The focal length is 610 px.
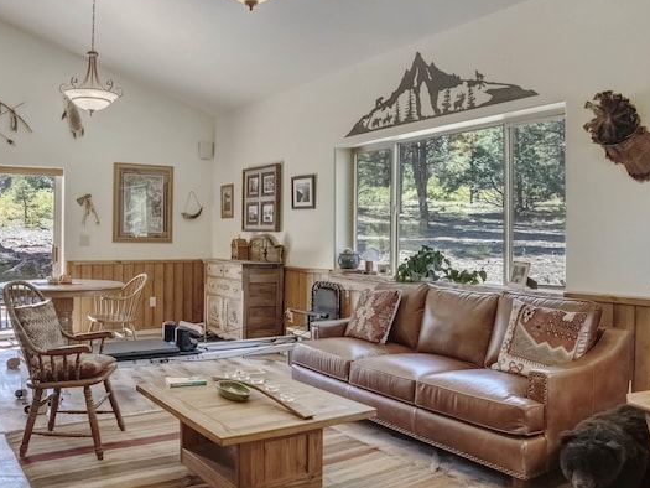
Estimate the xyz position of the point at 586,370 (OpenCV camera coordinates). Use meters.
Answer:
(1.29, 0.63, 3.07)

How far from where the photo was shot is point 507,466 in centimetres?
288

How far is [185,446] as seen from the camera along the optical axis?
317 centimetres

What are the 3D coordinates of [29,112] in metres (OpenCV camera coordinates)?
(-3.39, -1.51, 6.81)

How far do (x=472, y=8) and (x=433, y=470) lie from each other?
3.08 metres

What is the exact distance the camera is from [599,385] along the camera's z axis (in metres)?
3.14

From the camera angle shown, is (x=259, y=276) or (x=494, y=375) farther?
(x=259, y=276)

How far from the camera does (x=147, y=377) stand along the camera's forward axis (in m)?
5.17

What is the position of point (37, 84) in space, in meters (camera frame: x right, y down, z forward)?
(-3.31, -1.83, 6.84)

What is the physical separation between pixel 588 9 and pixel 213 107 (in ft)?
16.2

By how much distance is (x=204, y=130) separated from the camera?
26.1 ft

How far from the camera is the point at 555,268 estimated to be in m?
4.18

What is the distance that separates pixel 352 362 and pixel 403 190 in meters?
2.05

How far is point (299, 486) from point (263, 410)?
1.31ft

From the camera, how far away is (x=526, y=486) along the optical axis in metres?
2.85

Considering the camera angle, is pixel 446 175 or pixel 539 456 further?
pixel 446 175

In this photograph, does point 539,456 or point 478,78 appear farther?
point 478,78

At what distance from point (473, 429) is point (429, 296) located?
138 cm

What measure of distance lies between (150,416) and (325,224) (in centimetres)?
268

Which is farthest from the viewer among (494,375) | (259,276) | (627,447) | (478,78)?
(259,276)

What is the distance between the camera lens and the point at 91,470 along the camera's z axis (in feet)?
10.2

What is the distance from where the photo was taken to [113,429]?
147 inches

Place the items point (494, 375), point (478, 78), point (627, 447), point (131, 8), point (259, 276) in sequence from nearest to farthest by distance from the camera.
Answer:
point (627, 447)
point (494, 375)
point (478, 78)
point (131, 8)
point (259, 276)
